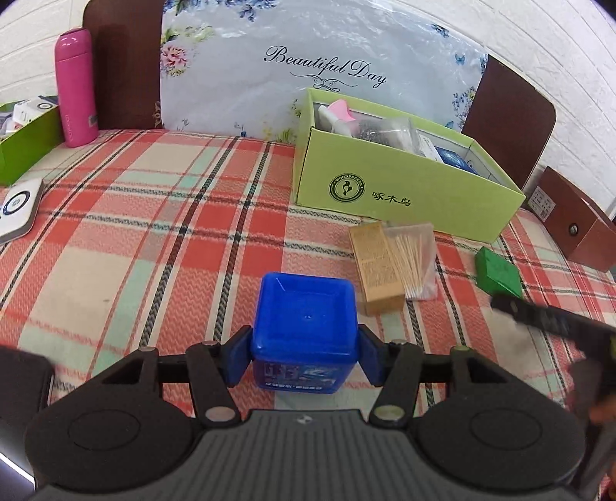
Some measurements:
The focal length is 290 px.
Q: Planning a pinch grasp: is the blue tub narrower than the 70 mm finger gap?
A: Yes
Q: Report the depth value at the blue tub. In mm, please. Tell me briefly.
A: Roughly 135 mm from the viewpoint.
